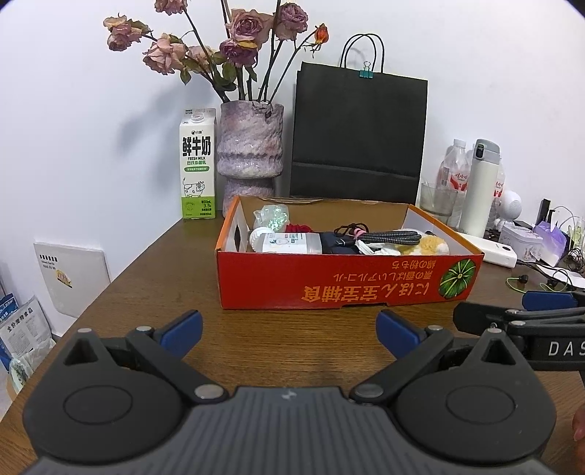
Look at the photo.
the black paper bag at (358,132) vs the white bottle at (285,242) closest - the white bottle
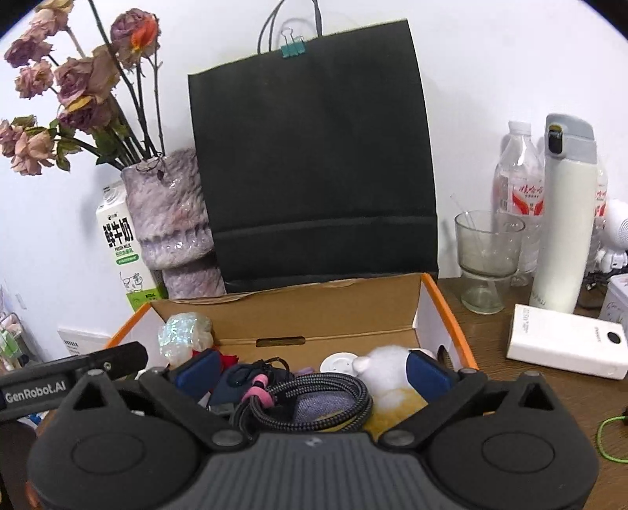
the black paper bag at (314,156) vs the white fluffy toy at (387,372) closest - the white fluffy toy
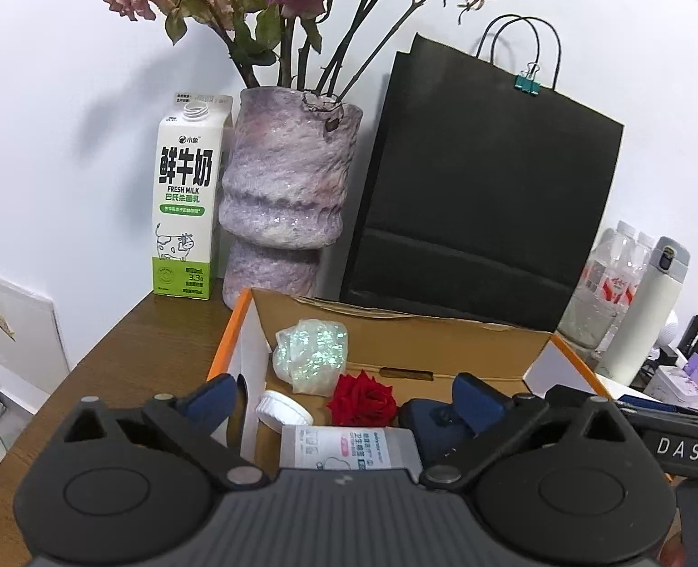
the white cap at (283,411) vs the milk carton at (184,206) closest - the white cap
